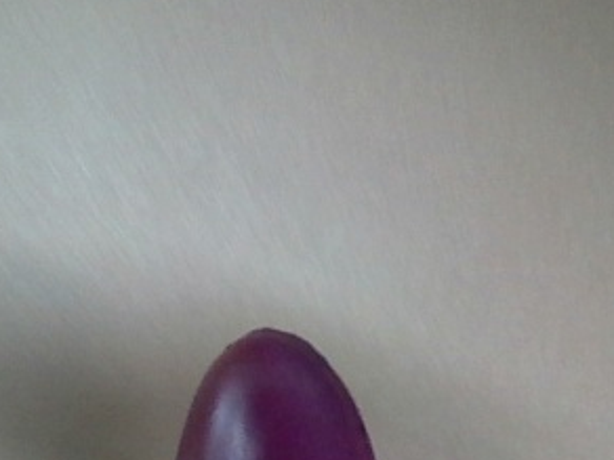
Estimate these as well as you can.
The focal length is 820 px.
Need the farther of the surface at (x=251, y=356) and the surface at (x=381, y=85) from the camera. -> The surface at (x=381, y=85).
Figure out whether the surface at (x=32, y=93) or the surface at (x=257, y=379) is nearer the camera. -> The surface at (x=257, y=379).
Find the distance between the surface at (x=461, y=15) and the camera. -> 0.210 meters.
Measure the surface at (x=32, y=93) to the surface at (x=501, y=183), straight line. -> 0.115 meters.
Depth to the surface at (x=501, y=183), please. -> 0.208 meters.
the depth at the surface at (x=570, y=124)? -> 0.212 meters.
